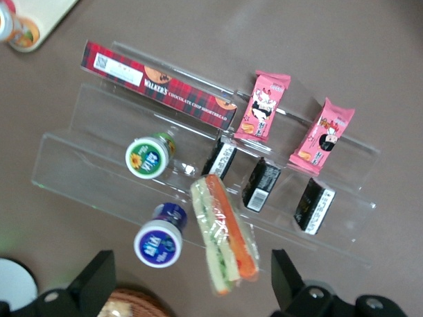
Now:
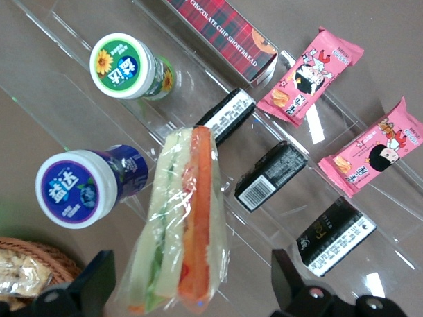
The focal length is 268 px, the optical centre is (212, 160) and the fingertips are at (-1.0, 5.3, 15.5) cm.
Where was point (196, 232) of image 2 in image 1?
[236, 240]
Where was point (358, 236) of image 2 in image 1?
[327, 202]
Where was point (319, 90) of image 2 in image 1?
[271, 114]
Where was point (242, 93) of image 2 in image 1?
[226, 145]
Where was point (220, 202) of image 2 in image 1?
[239, 216]
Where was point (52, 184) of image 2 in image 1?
[145, 246]
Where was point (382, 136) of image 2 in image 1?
[322, 129]
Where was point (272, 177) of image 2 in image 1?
[263, 187]
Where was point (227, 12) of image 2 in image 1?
[195, 93]
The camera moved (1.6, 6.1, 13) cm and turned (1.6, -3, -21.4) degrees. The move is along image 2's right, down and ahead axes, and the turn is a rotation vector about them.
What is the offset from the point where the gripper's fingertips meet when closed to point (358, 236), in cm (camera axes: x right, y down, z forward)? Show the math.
Same point in image 1: (327, 202)
Lens distortion: small
Without the rotation = (327, 202) rotated by (-1.6, 3, 21.4) degrees = (319, 254)
Shift in x = 319 - 358 = -39 px
Pixels from centre = 319 - 212 = 107 px
Depth = (focal length · move right - pixels from centre · move ahead) / shift = (268 · 1.6 - 107 · 13) / (-39) = (428.8 - 1391) / (-39) = -962.2 / (-39) = 24.7 cm
Right of the camera ≈ 13.7 cm
Down from the camera ≈ 7.1 cm
From the fingertips = (right, down, depth) - fingertips = (13.7, 7.1, 24.7) - (-1.0, 5.3, 15.5) = (14.7, 1.8, 9.2) cm
Is that point where the fingertips would close? no
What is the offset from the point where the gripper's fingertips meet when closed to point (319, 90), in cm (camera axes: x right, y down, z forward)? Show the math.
Same point in image 1: (271, 114)
Lens distortion: small
Without the rotation = (271, 114) rotated by (-1.6, 3, 21.4) degrees = (297, 148)
Shift in y = 148 - 90 = 58 px
Pixels from centre = 148 - 160 = -12 px
Depth = (focal length · move down - pixels from centre · move ahead) / shift = (268 · 6.1 - (-12) · 13) / 58 = (1634.8 - (-156)) / 58 = 1790.8 / 58 = 30.9 cm
Right of the camera = (x - centre x) · depth / focal length = (319 - 212) · 30.9 / 268 = 12.3 cm
Down from the camera = (y - centre y) · depth / focal length = (90 - 160) · 30.9 / 268 = -8.1 cm
From the fingertips = (right, down, depth) - fingertips = (12.3, -8.1, 30.9) - (-1.0, 5.3, 15.5) = (13.3, -13.4, 15.4) cm
Is that point where the fingertips would close? no
